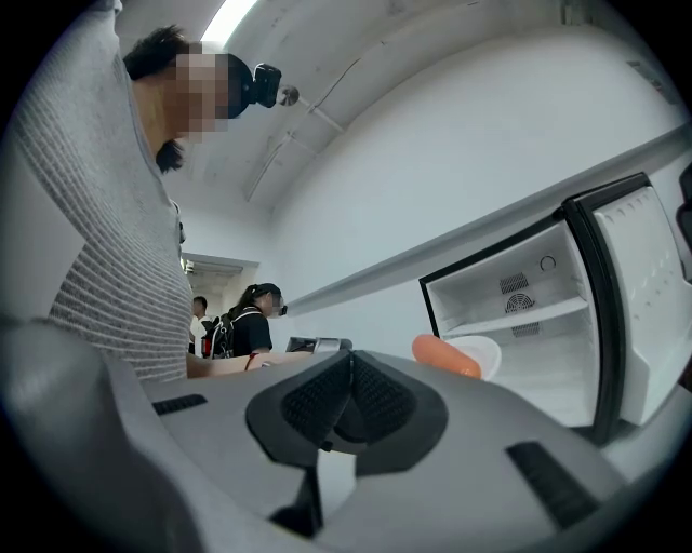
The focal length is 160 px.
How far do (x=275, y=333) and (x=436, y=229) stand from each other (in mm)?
2577

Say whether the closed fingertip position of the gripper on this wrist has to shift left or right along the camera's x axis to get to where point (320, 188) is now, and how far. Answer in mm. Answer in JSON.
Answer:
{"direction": "left", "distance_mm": 336}

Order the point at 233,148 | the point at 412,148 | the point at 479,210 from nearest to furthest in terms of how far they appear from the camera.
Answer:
the point at 479,210, the point at 412,148, the point at 233,148

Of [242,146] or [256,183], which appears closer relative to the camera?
[242,146]

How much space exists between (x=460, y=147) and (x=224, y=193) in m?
3.234

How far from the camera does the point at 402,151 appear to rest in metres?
1.170

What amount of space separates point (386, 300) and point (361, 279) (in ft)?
1.036

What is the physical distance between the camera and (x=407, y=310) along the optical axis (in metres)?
1.130

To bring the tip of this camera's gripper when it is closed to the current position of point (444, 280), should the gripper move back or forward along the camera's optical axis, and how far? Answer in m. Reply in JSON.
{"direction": "forward", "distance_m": 0.328}

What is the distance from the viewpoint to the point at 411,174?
3.665 feet

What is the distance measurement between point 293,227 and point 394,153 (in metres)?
1.601

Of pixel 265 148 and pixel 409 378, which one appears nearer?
pixel 409 378

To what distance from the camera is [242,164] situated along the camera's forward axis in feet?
6.719

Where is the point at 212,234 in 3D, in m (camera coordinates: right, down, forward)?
(-2.055, -0.558, 2.035)

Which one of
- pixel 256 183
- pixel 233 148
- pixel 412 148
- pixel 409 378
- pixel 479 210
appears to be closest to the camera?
pixel 409 378

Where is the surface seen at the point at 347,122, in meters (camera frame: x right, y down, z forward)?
(-0.002, -1.929, 1.676)

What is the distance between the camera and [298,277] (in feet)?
6.589

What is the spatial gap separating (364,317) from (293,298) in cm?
107.4

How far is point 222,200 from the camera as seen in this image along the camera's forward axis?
2199 mm

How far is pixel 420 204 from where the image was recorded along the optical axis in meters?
1.070

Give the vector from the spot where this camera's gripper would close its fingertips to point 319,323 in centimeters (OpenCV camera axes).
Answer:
(-30.8, 52.8, 165.2)

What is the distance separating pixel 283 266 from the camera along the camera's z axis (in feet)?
7.501

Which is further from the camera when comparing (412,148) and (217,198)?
(217,198)

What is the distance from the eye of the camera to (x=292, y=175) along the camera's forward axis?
2.320 m

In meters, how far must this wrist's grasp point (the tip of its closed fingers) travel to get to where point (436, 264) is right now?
1.127

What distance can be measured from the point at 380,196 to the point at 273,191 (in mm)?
2102

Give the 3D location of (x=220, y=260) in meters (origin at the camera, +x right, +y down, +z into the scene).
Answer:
(-1.965, -0.165, 2.137)
